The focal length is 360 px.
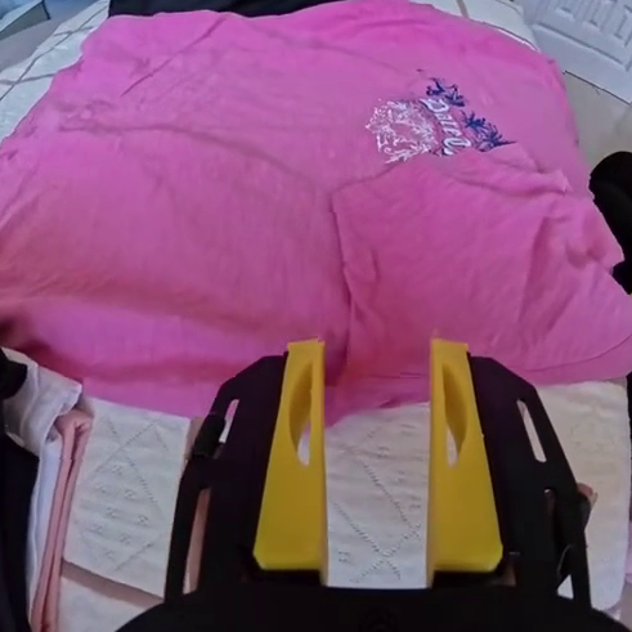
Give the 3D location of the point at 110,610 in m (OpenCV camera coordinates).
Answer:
(-0.134, 0.173, 0.155)

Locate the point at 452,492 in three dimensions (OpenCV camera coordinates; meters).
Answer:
(0.028, 0.037, 0.067)

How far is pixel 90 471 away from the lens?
0.633ft

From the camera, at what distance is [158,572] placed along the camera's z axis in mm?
165

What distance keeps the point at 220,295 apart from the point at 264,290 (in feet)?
0.095

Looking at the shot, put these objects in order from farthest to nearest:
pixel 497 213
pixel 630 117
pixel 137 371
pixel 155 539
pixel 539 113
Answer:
pixel 630 117, pixel 539 113, pixel 497 213, pixel 137 371, pixel 155 539

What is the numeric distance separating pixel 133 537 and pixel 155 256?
186 mm

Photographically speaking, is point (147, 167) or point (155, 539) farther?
point (147, 167)

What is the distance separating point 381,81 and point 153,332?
0.323 meters

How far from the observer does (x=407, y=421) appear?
19.5cm

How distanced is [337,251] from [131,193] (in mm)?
186

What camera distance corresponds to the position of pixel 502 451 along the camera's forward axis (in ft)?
0.241

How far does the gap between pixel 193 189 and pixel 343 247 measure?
134 mm

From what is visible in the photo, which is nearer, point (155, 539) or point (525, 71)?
point (155, 539)

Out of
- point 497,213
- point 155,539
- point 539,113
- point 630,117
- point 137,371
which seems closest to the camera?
point 155,539

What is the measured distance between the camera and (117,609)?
0.155m

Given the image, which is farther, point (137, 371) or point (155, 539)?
point (137, 371)

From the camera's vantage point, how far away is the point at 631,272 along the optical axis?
0.335 m

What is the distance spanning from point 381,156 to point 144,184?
0.654 feet

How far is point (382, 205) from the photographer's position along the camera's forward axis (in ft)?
0.843

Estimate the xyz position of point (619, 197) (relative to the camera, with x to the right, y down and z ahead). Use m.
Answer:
(0.413, -0.178, 0.375)

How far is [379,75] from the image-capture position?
1.103 feet

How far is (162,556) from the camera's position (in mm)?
169
